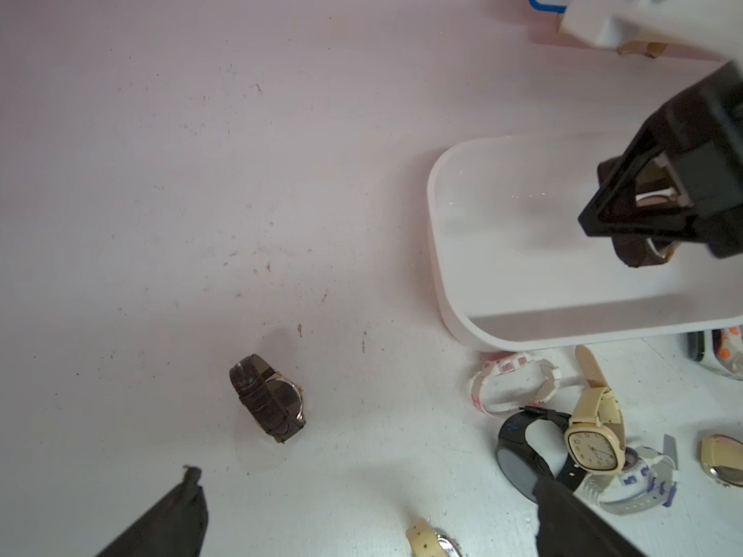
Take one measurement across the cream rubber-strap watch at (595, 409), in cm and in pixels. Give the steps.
Physical size ≈ 7.6 cm
Opposite edges: (593, 472), (597, 365)
Size in pixels = sqrt((597 - 593)^2 + (472 - 365)^2) = 107 px
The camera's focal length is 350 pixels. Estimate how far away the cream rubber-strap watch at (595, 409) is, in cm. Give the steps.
Distance = focal length * physical size / size in pixels = 350 * 7.6 / 107 = 24.9 cm
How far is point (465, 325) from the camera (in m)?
0.256
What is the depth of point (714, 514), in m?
0.264
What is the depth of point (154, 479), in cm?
26.3
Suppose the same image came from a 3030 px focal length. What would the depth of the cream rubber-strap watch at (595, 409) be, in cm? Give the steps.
Distance = focal length * physical size / size in pixels = 3030 * 7.6 / 107 = 215.2 cm
